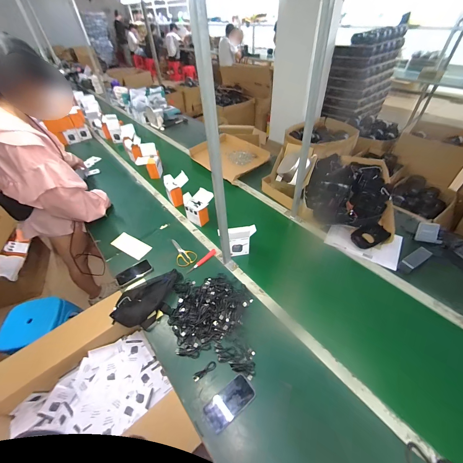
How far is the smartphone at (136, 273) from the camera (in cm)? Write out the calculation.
Edge pixels: (117, 284), (150, 264)
Actual size across the line of sight ≈ 16.7 cm
Size in the image = √((150 - 117)² + (284 - 264)²) = 39 px
Focal length ≈ 230 px
Distance from the camera = focal length · actual size / size in the image = 230 · 16.7 / 39 = 98.5 cm
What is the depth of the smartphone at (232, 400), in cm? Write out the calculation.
Edge pixels: (209, 424), (250, 382)
Actual size across the line of sight ≈ 16.6 cm
Size in the image = √((250 - 209)² + (424 - 382)²) = 59 px
Distance from the camera = focal length · actual size / size in the image = 230 · 16.6 / 59 = 64.7 cm
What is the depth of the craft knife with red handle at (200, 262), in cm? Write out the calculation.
Edge pixels: (187, 272), (216, 251)
Actual size across the line of sight ≈ 15.8 cm
Size in the image = √((216 - 187)² + (272 - 251)²) = 36 px
Distance from the camera = focal length · actual size / size in the image = 230 · 15.8 / 36 = 100.9 cm
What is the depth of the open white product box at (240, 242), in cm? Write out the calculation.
Edge pixels: (242, 226), (242, 255)
Actual size across the line of sight ≈ 12.6 cm
Size in the image = 255 - 226 = 29 px
Distance from the camera = focal length · actual size / size in the image = 230 · 12.6 / 29 = 99.9 cm
